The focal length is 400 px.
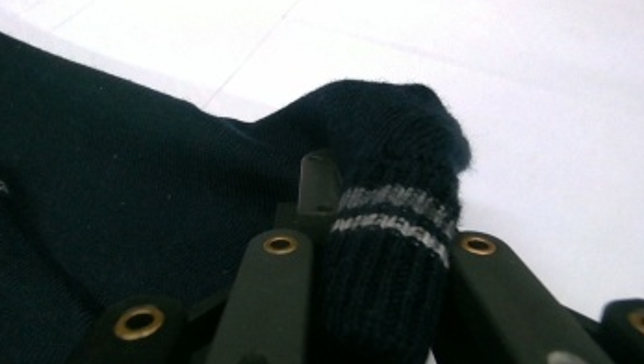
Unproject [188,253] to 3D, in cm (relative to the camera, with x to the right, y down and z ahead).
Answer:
(-4.8, 2.6, 14.5)

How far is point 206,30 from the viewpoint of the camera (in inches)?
9.40

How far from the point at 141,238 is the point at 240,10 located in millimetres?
165

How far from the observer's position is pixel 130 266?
0.14m

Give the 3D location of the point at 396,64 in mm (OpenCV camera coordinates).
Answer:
(42, -66, 224)

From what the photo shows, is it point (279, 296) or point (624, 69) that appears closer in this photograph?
point (279, 296)

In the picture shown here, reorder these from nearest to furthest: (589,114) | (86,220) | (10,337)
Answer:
(10,337) < (86,220) < (589,114)

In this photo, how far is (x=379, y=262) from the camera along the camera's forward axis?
2.82 inches

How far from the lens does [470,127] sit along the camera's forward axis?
0.20 meters

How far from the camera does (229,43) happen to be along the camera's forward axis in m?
0.23

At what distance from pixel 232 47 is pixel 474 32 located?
145 mm

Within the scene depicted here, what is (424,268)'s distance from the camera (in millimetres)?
72

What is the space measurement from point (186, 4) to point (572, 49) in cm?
23.7

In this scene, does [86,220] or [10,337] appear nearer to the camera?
[10,337]

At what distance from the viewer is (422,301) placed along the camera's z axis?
70 mm

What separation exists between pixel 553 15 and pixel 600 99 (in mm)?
77

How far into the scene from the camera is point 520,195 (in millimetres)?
174

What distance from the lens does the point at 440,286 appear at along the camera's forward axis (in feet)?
0.24

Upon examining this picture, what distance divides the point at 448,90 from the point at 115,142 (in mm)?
163

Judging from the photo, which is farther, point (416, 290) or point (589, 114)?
point (589, 114)

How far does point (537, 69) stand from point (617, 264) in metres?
0.12

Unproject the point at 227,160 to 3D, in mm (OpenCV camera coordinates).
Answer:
(-38, -9, 160)

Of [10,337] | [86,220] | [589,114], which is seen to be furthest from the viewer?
[589,114]
